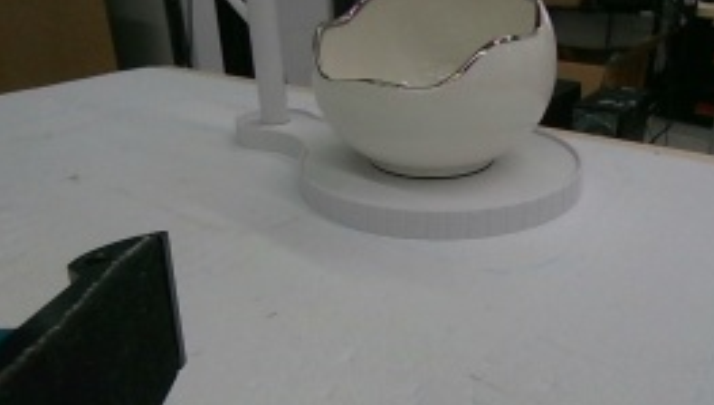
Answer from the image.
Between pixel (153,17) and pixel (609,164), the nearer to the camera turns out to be pixel (609,164).
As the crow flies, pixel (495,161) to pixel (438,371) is 6.8 inches.
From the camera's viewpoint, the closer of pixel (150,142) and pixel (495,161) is pixel (495,161).
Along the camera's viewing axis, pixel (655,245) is 10.6 inches out.
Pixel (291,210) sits 12.9 inches from the camera.
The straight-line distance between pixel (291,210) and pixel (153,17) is 94.4 inches.
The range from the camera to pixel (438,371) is 7.7 inches.
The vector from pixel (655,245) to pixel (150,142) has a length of 14.0 inches.
